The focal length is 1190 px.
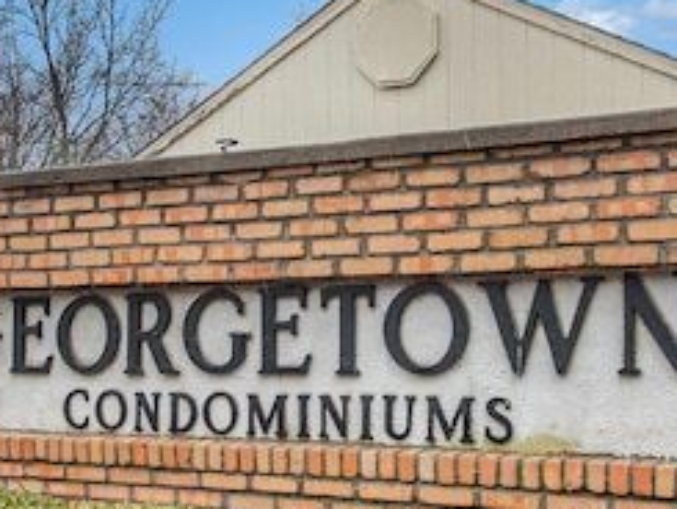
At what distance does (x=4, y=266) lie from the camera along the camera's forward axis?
586 cm

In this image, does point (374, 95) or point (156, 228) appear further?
point (374, 95)

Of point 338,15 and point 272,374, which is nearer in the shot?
point 272,374

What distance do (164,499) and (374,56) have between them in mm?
7447

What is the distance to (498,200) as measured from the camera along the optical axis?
468 cm

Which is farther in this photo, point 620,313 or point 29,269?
point 29,269

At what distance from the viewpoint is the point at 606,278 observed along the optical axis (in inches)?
177

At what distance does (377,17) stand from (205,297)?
7220mm

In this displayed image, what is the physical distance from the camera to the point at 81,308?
570 centimetres

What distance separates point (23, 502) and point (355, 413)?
139 cm

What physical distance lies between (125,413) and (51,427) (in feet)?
1.56

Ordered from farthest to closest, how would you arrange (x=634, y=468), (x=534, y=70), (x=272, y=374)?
1. (x=534, y=70)
2. (x=272, y=374)
3. (x=634, y=468)

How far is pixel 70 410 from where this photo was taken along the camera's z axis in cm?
573

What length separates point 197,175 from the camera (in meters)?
5.35

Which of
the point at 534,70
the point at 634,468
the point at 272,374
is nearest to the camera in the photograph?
the point at 634,468

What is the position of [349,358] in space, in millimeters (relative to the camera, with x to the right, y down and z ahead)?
(45, 434, 4968)

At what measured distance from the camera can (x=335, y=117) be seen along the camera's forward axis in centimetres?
1226

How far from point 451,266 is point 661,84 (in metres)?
6.39

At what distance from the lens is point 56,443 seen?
5668mm

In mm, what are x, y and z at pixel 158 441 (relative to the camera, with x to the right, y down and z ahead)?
(-825, 856, 5406)

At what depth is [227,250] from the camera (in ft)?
17.2

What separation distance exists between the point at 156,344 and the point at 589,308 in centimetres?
206

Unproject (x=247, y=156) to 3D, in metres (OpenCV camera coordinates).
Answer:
(-0.40, -0.42, 5.21)
